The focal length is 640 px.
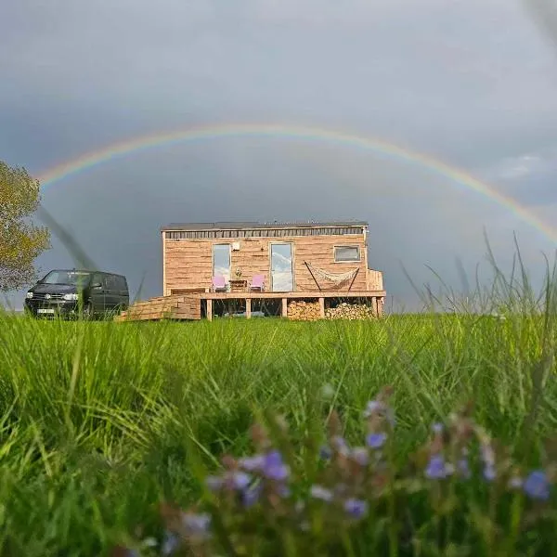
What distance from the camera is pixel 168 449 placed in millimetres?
2443

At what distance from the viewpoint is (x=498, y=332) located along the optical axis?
3039 millimetres

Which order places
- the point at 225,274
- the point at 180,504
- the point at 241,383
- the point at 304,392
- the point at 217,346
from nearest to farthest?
the point at 180,504
the point at 304,392
the point at 241,383
the point at 217,346
the point at 225,274

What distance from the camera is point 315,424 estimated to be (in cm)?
164

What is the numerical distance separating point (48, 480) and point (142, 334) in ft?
4.32

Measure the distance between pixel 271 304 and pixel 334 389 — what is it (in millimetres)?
20429

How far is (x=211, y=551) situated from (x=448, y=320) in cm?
342

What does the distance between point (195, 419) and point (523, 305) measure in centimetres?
174

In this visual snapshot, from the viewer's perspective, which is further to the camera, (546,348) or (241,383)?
(241,383)

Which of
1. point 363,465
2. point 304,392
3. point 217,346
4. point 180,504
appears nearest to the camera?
point 363,465

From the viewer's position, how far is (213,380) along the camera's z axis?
3.18 m

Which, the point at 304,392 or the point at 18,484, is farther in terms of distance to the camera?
the point at 304,392

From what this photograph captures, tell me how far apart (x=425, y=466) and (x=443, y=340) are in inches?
82.6

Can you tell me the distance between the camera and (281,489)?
3.17 feet

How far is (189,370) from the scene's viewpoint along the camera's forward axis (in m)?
3.35

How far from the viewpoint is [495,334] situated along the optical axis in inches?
118

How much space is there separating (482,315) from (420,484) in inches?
102

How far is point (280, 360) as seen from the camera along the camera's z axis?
410cm

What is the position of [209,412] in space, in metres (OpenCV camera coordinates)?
(-0.29, 0.56, 2.67)

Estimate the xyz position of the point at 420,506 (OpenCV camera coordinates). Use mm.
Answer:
(323, 520, 1463)

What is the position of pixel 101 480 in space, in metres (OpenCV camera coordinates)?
(-0.61, 0.69, 2.20)

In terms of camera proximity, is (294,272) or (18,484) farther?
(294,272)

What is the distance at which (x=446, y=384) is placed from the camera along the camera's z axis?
3082 millimetres
